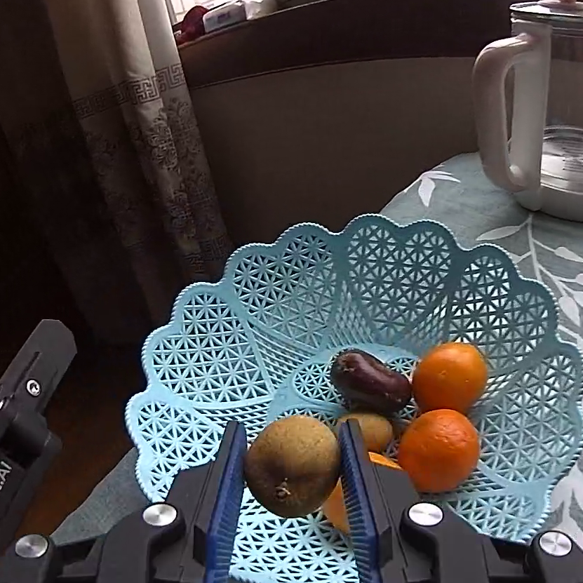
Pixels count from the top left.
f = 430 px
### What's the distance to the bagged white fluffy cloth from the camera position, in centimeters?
not in this picture

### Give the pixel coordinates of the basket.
(226, 323)

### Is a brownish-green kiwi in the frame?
yes

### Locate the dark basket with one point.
not found

